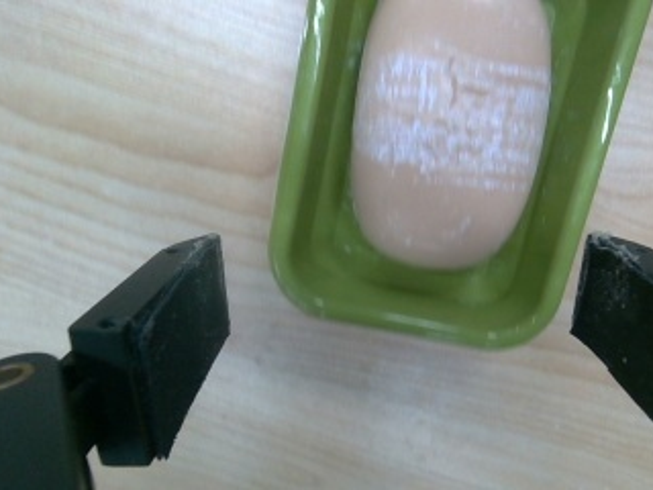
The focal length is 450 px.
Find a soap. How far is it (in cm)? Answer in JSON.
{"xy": [451, 111], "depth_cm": 11.8}
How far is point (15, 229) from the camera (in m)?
0.167
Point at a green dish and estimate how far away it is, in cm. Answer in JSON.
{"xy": [484, 305], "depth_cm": 14.5}
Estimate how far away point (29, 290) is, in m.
0.173
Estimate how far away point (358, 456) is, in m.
0.190
